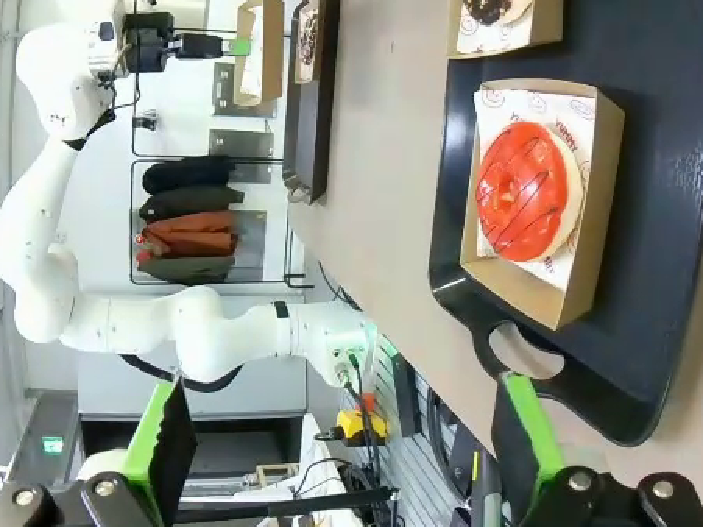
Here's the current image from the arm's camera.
Operator: Distance from camera: which is greater, the spot at column 195, row 279 or the spot at column 457, row 339?
(a) the spot at column 457, row 339 (b) the spot at column 195, row 279
Robot: b
Operator: Which sits closer to the camera, the spot at column 113, row 197 or the spot at column 432, row 61, in this frame?
(a) the spot at column 113, row 197 (b) the spot at column 432, row 61
Robot: b
Operator: How far does the camera sit from the spot at column 477, row 348?
(a) 42.4 cm (b) 60.5 cm
Robot: a
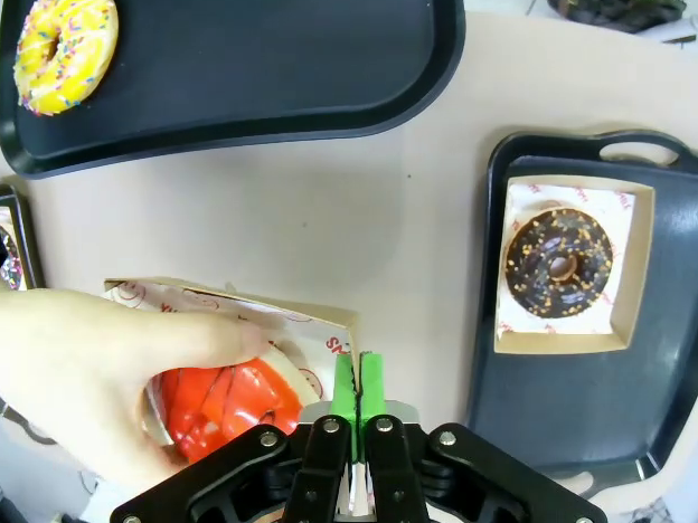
Operator: Distance from camera: which is greater, the spot at column 452, row 291 or the spot at column 121, row 399?
(a) the spot at column 121, row 399 (b) the spot at column 452, row 291
Robot: b
Operator: Which sits closer to the camera, the spot at column 5, row 269 or the spot at column 97, row 401, in this frame?
(a) the spot at column 97, row 401 (b) the spot at column 5, row 269
Robot: a
Operator: How far does the camera sit from the spot at column 253, row 323?
(a) 25.4 cm (b) 15.3 cm (c) 70.5 cm (d) 42.3 cm
Robot: b
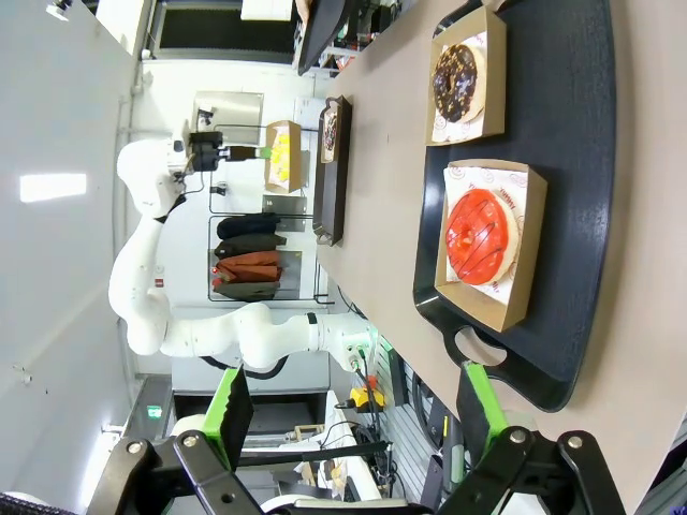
Operator: Distance from camera: which is greater, the spot at column 277, row 216 or the spot at column 99, row 304?
(a) the spot at column 277, row 216 (b) the spot at column 99, row 304
Robot: a
Operator: Which sits closer to the camera, the spot at column 390, row 15 or the spot at column 540, row 141, in this frame?
(a) the spot at column 390, row 15 (b) the spot at column 540, row 141
Robot: b
Operator: How far does the camera sit from the spot at column 15, row 186?
(a) 570.8 cm (b) 312.8 cm (c) 1041.3 cm (d) 171.5 cm
Robot: d
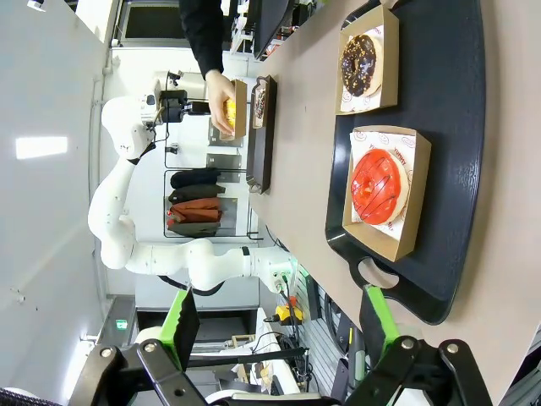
Operator: Distance from camera: which is greater, the spot at column 259, row 173 or the spot at column 514, row 162?
(a) the spot at column 259, row 173 (b) the spot at column 514, row 162
Robot: a
Operator: Which sits closer to the camera, the spot at column 25, row 291 or the spot at column 483, row 261, in this frame?
(a) the spot at column 483, row 261 (b) the spot at column 25, row 291
Robot: a
Operator: How far does the camera sit from the spot at column 11, row 277?
(a) 169.3 cm (b) 243.2 cm
Robot: a
